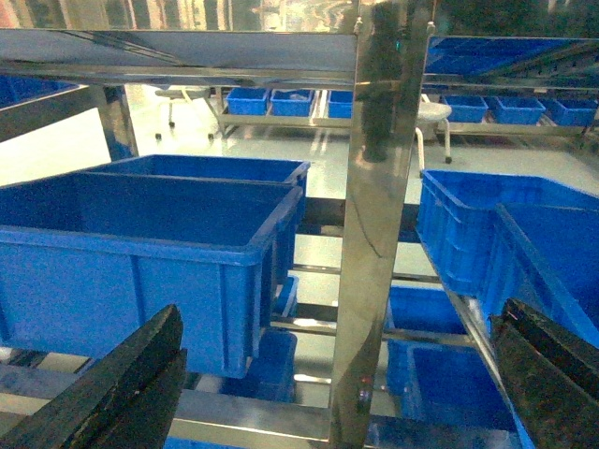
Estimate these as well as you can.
Which has the larger depth value, the shelf post at pixel [374, 234] or the spot at pixel [118, 255]?
Answer:
the spot at pixel [118, 255]
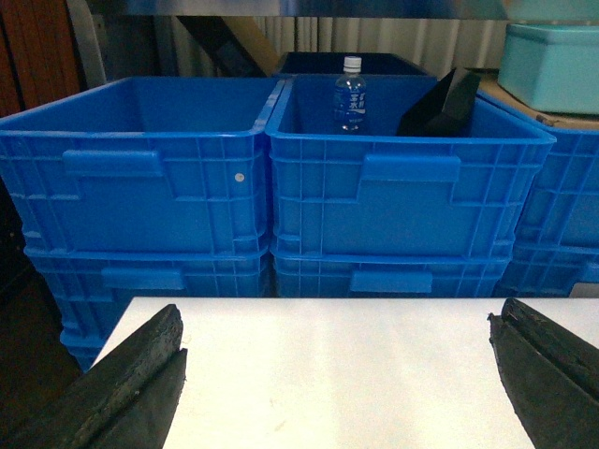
Which has the larger depth value, the table at pixel [337, 373] or the spot at pixel [425, 235]?
Answer:
the spot at pixel [425, 235]
